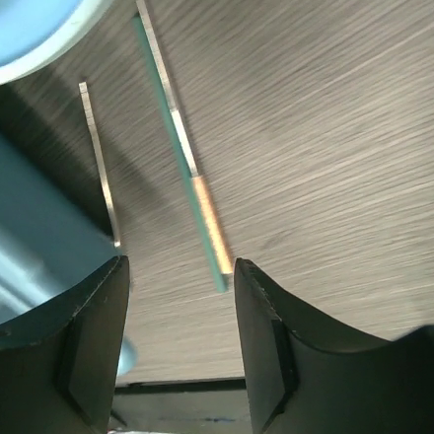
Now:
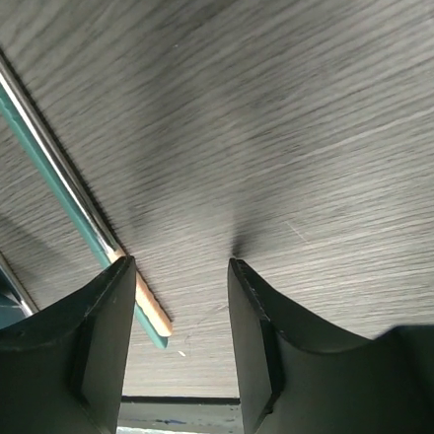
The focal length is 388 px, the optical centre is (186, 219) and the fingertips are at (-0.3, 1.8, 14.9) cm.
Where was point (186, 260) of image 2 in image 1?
[249, 188]
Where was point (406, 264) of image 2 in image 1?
[412, 179]
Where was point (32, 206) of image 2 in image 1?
[145, 142]
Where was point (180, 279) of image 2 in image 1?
[243, 209]
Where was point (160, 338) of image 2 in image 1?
[222, 280]
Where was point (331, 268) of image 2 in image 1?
[358, 187]
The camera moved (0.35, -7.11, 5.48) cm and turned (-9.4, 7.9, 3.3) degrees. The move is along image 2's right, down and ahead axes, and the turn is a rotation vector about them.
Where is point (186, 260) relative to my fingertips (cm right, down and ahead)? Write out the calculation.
Same point in image 1: (249, 188)
Lens distortion: small
Without the rotation = (249, 188) rotated by (9.4, -7.9, -3.3) degrees = (192, 121)
Disparity in y = 121 − 260 = -139 px
Pixels from centre = 121 − 219 = -98 px
Depth = (focal length × move down − pixels from centre × move ahead) ÷ disparity = (388 × (-7.11) − (-98) × 5.48) ÷ (-139) = (-2758.68 − (-537.04)) ÷ (-139) = -2221.64 ÷ (-139) = 16.0 cm
Right of the camera = (x − centre x) × depth ÷ focal length = (186 − 186) × 16.0 ÷ 388 = 0.0 cm
Down from the camera = (y − centre y) × depth ÷ focal length = (260 − 219) × 16.0 ÷ 388 = 1.7 cm
From the fingertips = (right, down, depth) − fingertips = (0.0, 1.7, 16.0) − (-0.3, 1.8, 14.9) = (0.3, -0.1, 1.1) cm
Between the fingers? maybe
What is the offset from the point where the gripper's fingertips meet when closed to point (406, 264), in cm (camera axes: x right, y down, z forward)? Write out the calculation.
Same point in image 1: (412, 179)
Lens distortion: small
Without the rotation = (412, 179) rotated by (9.4, -7.9, -3.3) degrees = (347, 107)
Disparity in y = 107 − 264 = -157 px
Pixels from centre = 107 − 219 = -112 px
Depth = (focal length × move down − pixels from centre × move ahead) ÷ disparity = (388 × (-7.11) − (-112) × 5.48) ÷ (-157) = (-2758.68 − (-613.76)) ÷ (-157) = -2144.92 ÷ (-157) = 13.7 cm
Right of the camera = (x − centre x) × depth ÷ focal length = (406 − 186) × 13.7 ÷ 388 = 7.8 cm
Down from the camera = (y − centre y) × depth ÷ focal length = (264 − 219) × 13.7 ÷ 388 = 1.6 cm
From the fingertips = (right, down, depth) − fingertips = (7.8, 1.6, 13.7) − (-0.3, 1.8, 14.9) = (8.1, -0.2, -1.2) cm
Between the fingers? no
